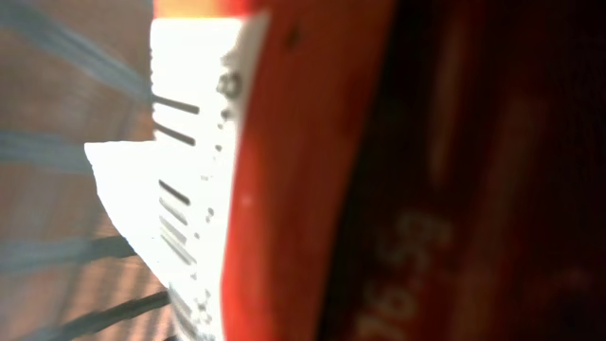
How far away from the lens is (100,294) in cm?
14.2

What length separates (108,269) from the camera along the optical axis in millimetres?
143
